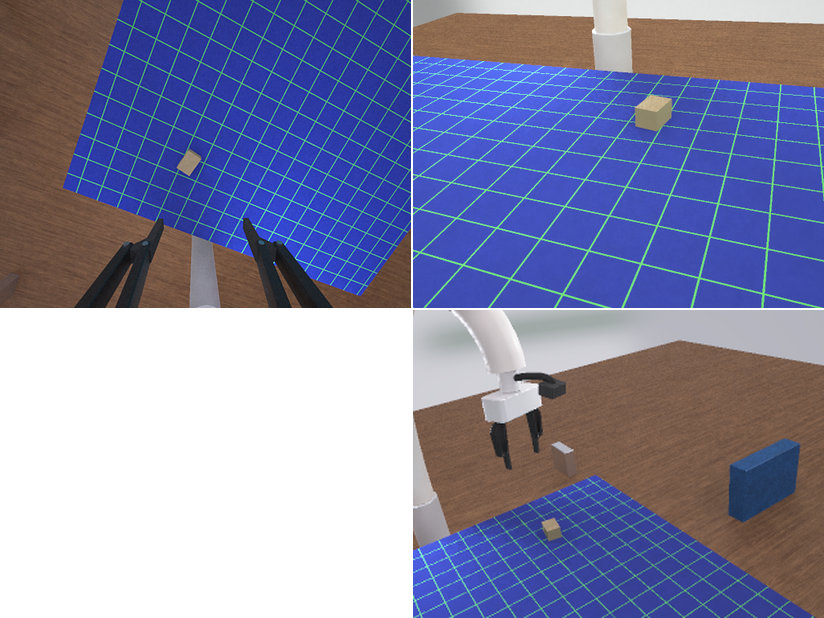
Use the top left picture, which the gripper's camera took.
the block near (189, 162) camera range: 34.4cm
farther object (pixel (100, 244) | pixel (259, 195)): pixel (100, 244)
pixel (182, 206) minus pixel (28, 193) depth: -92.5cm
